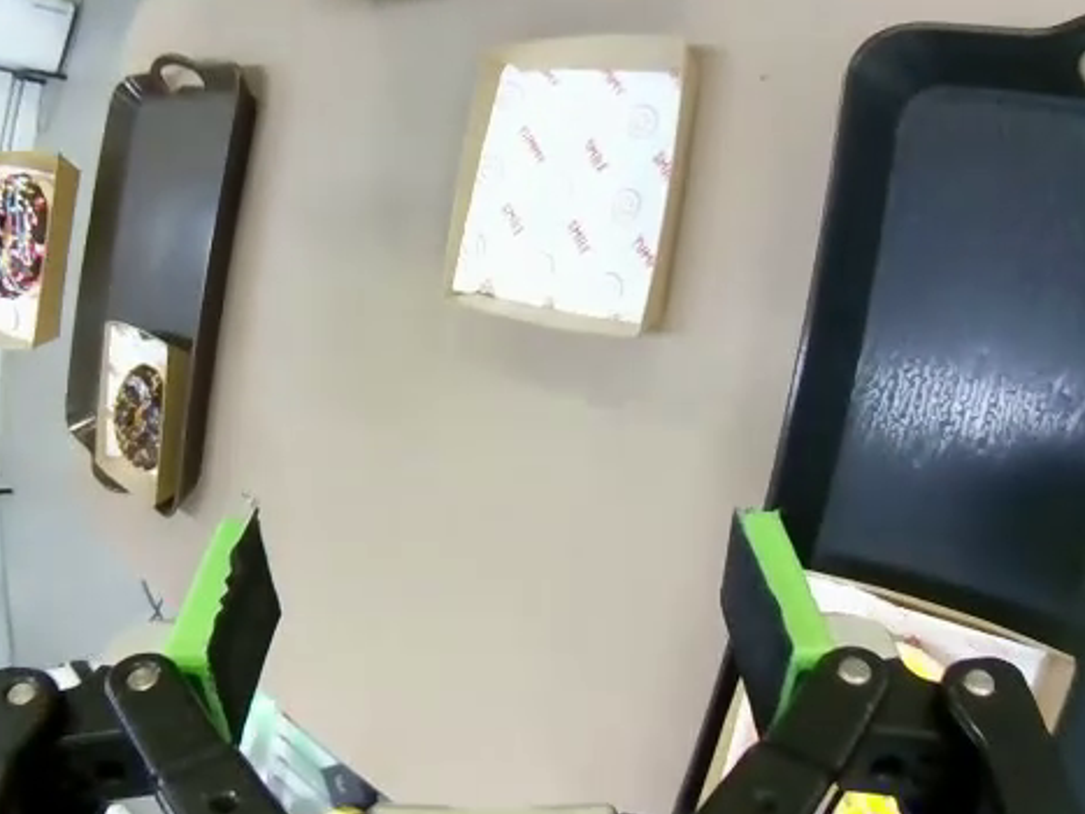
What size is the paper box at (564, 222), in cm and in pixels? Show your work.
Physical span ≈ 15.6 cm
Endpoints: (549, 323), (593, 38)
Span in pixels = sqrt((593 - 549)^2 + (323 - 38)^2) = 288 px
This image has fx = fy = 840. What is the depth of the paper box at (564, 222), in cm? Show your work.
Depth = focal length * physical span / span in pixels = 840 * 15.6 / 288 = 45.5 cm
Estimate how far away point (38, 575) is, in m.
3.18
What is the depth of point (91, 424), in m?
0.82
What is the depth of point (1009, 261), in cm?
28.9
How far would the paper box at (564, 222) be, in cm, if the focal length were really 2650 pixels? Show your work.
Depth = focal length * physical span / span in pixels = 2650 * 15.6 / 288 = 143.5 cm
